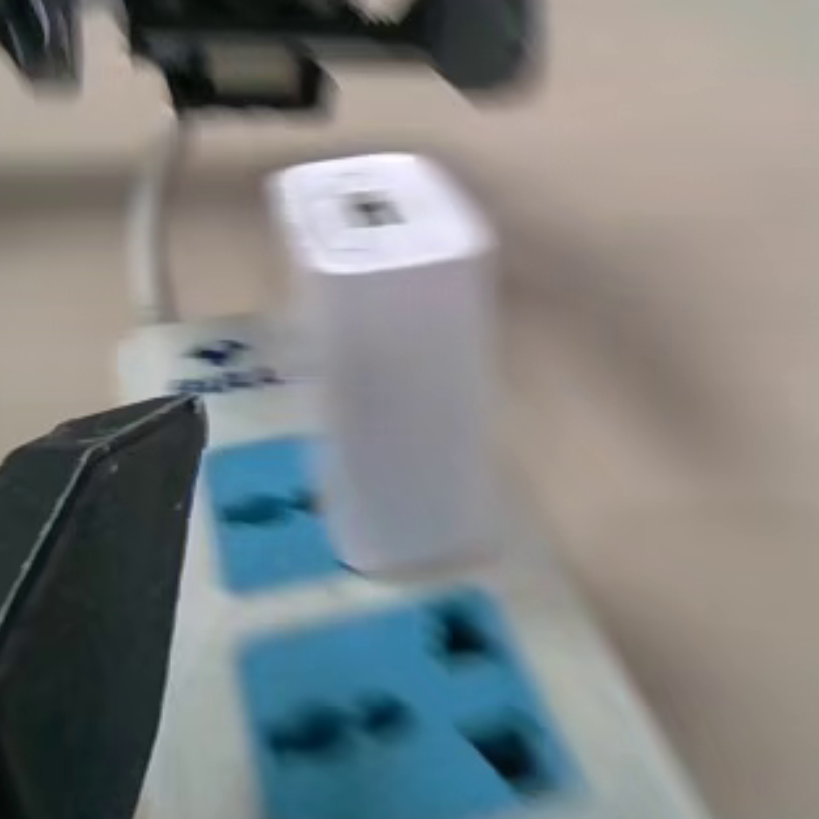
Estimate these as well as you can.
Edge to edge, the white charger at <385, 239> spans 1.0 inches.
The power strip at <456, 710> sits 5.5 inches from the camera.
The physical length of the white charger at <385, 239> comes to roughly 2.5 inches.
